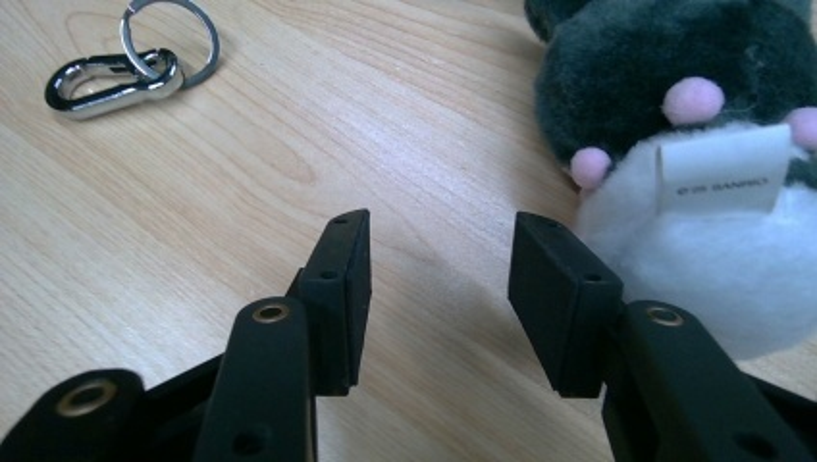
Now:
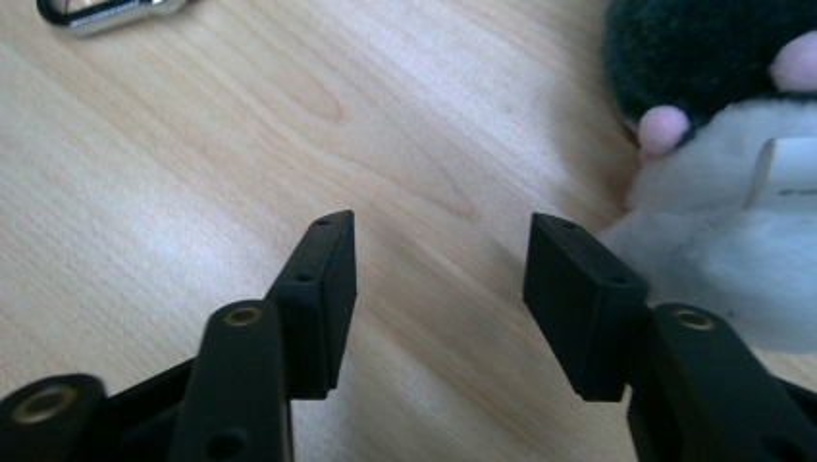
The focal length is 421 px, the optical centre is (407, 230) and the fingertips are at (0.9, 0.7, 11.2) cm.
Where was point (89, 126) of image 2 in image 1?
[77, 194]
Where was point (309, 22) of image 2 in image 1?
[286, 102]
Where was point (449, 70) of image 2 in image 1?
[409, 137]
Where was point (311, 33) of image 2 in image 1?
[287, 111]
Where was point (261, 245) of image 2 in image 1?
[233, 297]
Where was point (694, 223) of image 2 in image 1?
[623, 235]
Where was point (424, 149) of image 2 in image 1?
[390, 204]
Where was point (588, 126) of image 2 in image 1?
[535, 179]
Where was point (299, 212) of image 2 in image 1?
[272, 265]
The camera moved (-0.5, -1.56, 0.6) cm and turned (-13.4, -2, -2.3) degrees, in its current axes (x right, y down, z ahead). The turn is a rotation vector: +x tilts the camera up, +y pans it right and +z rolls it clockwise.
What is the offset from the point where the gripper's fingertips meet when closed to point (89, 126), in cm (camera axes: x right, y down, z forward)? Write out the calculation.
Same point in image 1: (77, 194)
Lens distortion: small
With the camera's turn undone = (77, 194) rotated by (13.4, 2, 2.3) degrees = (88, 80)
Shift in y = 80 - 126 = -46 px
Pixels from centre = 80 - 230 = -150 px
Depth = (focal length · move down - pixels from centre · move ahead) / shift = (421 · (-1.56) - (-150) · 0.6) / (-46) = (-656.76 - (-90)) / (-46) = -566.76 / (-46) = 12.3 cm
Right of the camera = (x - centre x) · depth / focal length = (89 - 407) · 12.3 / 421 = -9.3 cm
Down from the camera = (y - centre y) · depth / focal length = (126 - 230) · 12.3 / 421 = -3.0 cm
From the fingertips = (right, down, depth) - fingertips = (-9.3, -3.0, 12.3) - (0.9, 0.7, 11.2) = (-10.2, -3.7, 1.1) cm
Between the fingers? no
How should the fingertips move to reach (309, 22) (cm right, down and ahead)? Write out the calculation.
Same point in image 1: (286, 102)
Lens distortion: small
With the camera's turn undone = (286, 102) rotated by (13.4, 2, 2.3) degrees = (297, -19)
Shift in y = -19 - 22 = -41 px
Pixels from centre = -19 - 230 = -249 px
Depth = (focal length · move down - pixels from centre · move ahead) / shift = (421 · (-1.56) - (-249) · 0.6) / (-41) = (-656.76 - (-149.4)) / (-41) = -507.36 / (-41) = 12.4 cm
Right of the camera = (x - centre x) · depth / focal length = (309 - 407) · 12.4 / 421 = -2.9 cm
Down from the camera = (y - centre y) · depth / focal length = (22 - 230) · 12.4 / 421 = -6.1 cm
From the fingertips = (right, down, depth) - fingertips = (-2.9, -6.1, 12.4) - (0.9, 0.7, 11.2) = (-3.8, -6.8, 1.2) cm
Between the fingers? no
